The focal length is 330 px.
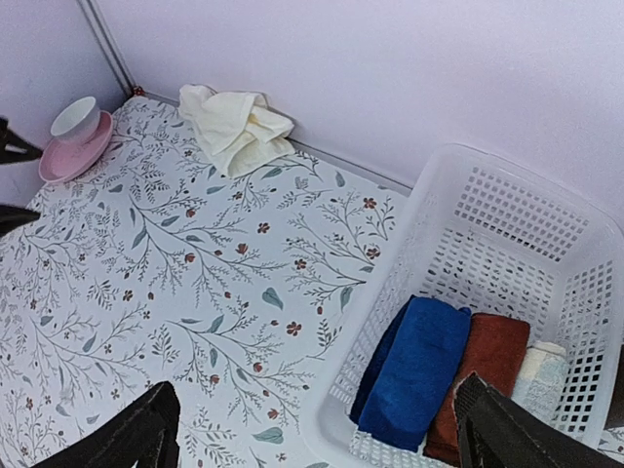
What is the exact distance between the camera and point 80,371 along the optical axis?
1.142 ft

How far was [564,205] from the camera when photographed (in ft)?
0.996

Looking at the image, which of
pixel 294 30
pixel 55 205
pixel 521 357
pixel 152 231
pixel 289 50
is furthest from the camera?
pixel 55 205

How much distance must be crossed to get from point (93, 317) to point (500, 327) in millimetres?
506

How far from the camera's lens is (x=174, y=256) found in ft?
1.403

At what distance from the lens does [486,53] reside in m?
0.251

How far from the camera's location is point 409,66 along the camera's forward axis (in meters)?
0.314

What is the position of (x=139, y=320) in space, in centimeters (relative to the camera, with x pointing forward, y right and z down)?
(38.4, -22.7, 11.5)

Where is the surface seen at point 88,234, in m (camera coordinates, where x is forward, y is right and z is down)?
(0.461, -0.371, 0.004)

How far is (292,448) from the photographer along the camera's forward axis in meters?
0.298

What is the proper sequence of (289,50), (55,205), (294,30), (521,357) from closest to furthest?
(521,357) < (294,30) < (289,50) < (55,205)

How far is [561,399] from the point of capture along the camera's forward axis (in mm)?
236

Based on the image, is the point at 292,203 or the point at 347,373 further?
the point at 292,203

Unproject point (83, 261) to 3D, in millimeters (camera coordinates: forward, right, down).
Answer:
(436, -362, 47)

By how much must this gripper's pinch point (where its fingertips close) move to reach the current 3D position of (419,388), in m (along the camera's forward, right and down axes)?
(0.173, 0.094, 0.088)

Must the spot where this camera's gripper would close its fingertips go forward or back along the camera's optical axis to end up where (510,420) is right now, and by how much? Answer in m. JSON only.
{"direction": "back", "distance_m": 0.031}

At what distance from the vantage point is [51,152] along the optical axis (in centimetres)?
56.4

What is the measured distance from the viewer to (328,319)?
0.369 m

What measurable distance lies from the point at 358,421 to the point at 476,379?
0.721ft

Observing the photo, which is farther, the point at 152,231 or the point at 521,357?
the point at 152,231

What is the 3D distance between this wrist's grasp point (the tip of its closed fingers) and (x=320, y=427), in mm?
164

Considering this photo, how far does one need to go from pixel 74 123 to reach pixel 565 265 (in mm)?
904

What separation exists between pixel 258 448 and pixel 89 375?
24.8 centimetres

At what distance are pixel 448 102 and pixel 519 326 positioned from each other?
0.244 metres

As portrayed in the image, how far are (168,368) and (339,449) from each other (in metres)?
0.236

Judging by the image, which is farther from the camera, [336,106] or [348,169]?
[348,169]

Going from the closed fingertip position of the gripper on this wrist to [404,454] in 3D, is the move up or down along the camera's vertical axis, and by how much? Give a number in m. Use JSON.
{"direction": "down", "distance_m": 0.141}
